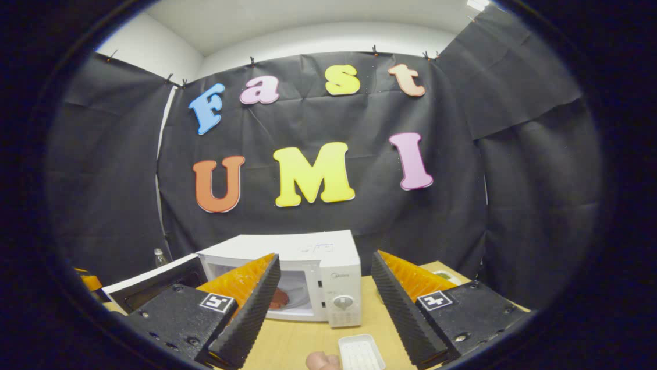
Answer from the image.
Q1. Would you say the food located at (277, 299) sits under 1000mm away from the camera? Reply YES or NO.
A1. YES

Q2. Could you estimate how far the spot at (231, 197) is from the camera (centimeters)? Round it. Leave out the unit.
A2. 79

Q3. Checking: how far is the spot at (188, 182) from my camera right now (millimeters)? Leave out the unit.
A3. 750

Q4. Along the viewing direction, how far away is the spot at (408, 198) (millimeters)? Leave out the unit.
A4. 800

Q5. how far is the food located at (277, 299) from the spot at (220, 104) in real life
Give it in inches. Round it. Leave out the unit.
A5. 43

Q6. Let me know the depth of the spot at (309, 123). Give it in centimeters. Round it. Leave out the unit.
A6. 85

